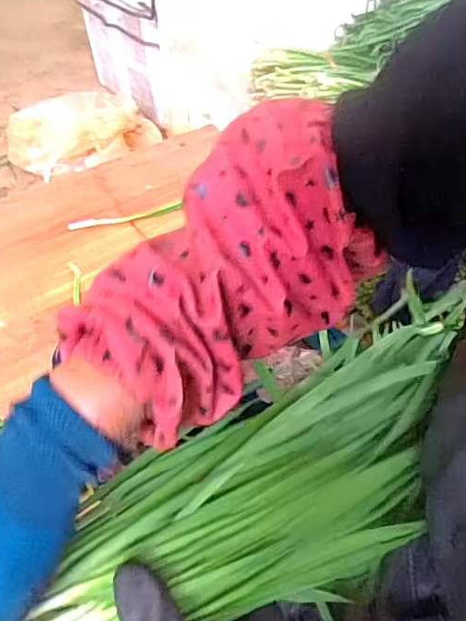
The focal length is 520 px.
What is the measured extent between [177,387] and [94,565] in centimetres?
10.0

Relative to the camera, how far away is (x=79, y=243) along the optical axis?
718 millimetres

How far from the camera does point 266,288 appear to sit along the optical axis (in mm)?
274

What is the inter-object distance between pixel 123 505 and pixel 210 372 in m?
0.10

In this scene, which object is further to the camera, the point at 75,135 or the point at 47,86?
the point at 47,86

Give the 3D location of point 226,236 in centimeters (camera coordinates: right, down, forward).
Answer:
(-0.3, -4.0, 28.2)

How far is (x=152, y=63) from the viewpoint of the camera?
4.222ft

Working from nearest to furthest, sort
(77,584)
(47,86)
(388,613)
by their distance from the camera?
(77,584) < (388,613) < (47,86)

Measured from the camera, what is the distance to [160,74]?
1254mm

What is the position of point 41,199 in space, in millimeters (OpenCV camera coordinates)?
(-288, -166, 773)

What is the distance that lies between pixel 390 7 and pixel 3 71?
1.13 meters

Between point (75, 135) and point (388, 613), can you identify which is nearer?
point (388, 613)

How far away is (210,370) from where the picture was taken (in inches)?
10.29

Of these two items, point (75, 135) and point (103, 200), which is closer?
point (103, 200)

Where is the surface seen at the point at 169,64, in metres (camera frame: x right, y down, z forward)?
(-0.144, -0.557, 1.192)

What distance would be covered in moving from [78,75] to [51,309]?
118.3 cm

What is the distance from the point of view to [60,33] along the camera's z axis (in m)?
1.68

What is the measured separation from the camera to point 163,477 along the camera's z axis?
0.966 feet

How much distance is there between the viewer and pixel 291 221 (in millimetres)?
270

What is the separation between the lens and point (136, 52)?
1.31 m

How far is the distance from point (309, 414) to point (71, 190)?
0.61 m

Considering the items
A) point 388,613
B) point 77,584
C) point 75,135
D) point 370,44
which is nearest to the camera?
point 77,584

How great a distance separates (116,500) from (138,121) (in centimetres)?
109.2
